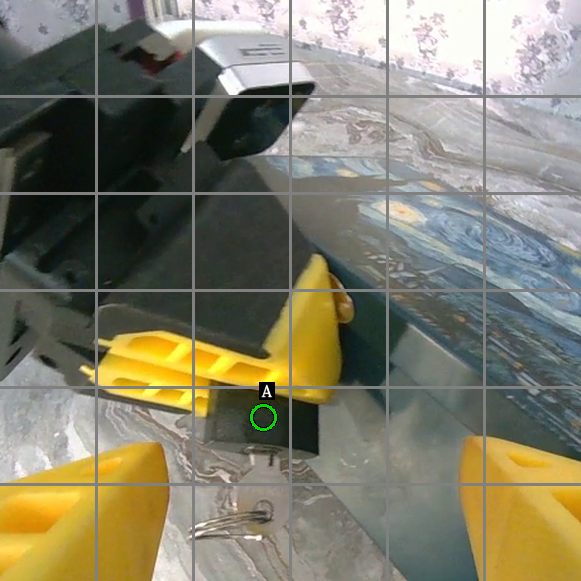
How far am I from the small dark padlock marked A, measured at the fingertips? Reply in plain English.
38 mm.
